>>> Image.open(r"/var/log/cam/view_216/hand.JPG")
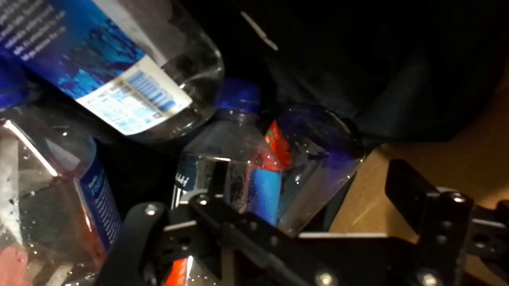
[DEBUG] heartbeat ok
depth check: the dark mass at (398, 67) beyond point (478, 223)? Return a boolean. true
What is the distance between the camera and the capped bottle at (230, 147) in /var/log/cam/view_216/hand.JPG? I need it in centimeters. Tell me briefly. Somewhere near 17.0 centimetres.
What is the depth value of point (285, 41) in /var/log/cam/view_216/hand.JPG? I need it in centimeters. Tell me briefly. That's 14.9 centimetres.
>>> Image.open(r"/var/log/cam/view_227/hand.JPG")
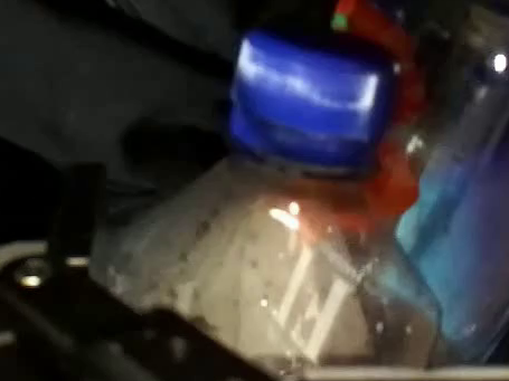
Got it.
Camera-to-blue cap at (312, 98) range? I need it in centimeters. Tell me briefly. Its depth is about 15.7 centimetres.
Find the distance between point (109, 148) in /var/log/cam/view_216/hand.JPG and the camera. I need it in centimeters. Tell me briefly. I'd say 17.8 centimetres.
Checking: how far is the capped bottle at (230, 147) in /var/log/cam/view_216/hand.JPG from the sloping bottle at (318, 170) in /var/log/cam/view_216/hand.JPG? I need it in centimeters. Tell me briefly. I'd say 8.4 centimetres.
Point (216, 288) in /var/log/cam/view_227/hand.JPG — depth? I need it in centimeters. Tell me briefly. About 16.0 centimetres.
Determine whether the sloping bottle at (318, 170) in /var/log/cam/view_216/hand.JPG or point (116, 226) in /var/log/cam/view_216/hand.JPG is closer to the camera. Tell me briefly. point (116, 226) in /var/log/cam/view_216/hand.JPG
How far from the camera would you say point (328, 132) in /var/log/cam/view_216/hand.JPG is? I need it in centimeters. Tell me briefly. That's 21.5 centimetres.
